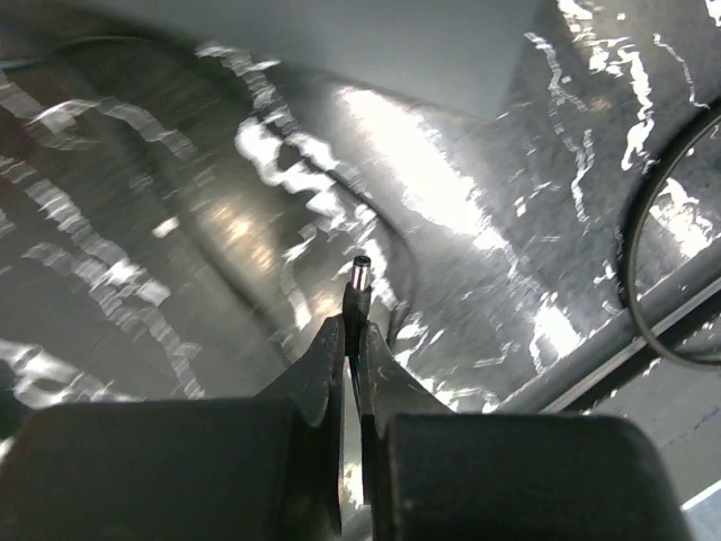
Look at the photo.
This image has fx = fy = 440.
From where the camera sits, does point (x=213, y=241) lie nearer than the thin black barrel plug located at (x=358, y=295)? no
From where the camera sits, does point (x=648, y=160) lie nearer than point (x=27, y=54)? no
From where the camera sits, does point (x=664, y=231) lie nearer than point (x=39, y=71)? no
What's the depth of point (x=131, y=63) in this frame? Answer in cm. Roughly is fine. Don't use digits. seventeen centimetres
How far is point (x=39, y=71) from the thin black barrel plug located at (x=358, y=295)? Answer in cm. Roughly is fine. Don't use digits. sixteen centimetres
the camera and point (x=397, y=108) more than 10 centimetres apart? yes
